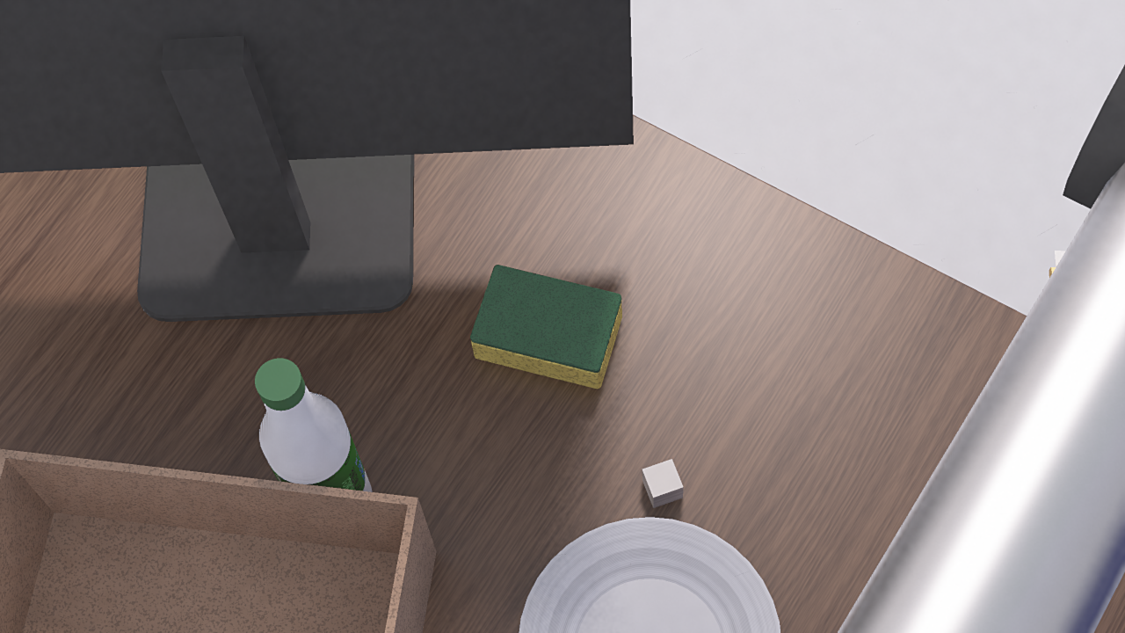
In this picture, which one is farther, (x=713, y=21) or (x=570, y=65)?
(x=713, y=21)

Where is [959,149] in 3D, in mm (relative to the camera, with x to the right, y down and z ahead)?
(477, -200, 2269)

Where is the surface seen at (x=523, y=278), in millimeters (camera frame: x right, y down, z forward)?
(-30, -30, 1461)

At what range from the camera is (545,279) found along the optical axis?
146.0cm

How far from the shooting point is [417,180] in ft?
5.07

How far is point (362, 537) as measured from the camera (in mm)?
1384

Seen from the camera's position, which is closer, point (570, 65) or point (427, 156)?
point (570, 65)

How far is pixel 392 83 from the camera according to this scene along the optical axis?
1.34 metres

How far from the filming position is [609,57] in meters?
1.32

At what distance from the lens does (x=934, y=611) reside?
2.250ft

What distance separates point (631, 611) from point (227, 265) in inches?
16.85

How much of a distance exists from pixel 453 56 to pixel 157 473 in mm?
356

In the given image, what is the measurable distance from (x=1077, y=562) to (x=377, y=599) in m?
0.77

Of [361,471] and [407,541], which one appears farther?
[361,471]

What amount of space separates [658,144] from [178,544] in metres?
0.50

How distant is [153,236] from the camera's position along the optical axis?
4.997 feet

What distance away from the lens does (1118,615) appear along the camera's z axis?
4.484ft
